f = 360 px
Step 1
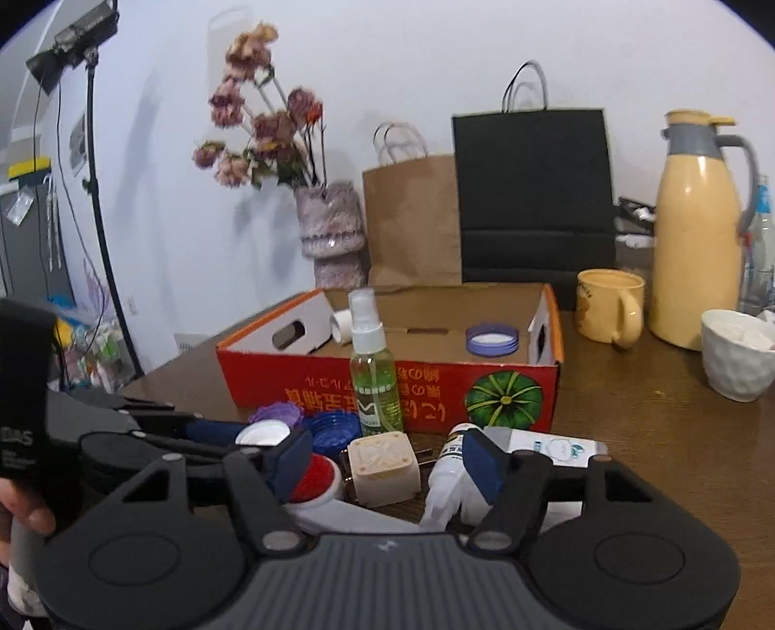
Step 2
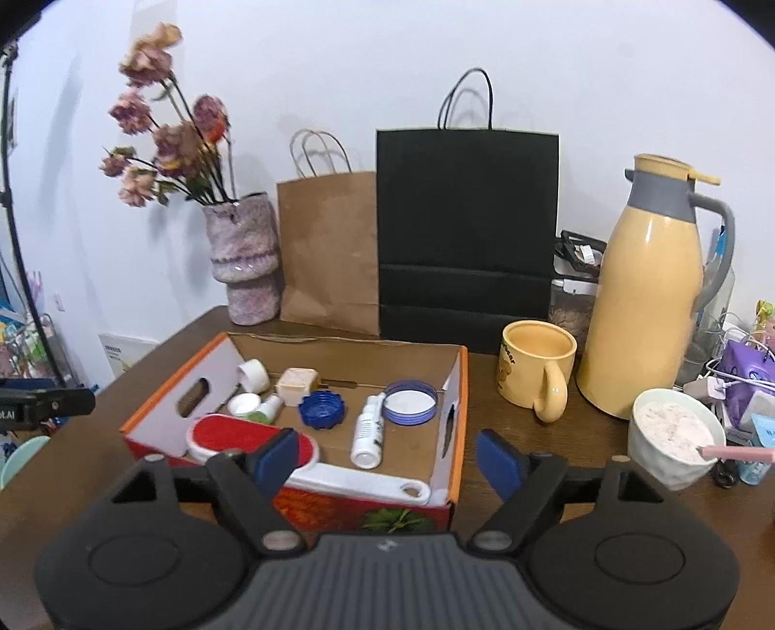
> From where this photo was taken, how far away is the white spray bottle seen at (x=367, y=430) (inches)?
14.2
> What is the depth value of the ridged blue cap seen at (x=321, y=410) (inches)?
15.9
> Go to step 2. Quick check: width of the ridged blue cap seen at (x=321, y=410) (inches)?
2.1
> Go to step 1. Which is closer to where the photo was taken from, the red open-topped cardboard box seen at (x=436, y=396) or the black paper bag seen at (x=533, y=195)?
red open-topped cardboard box
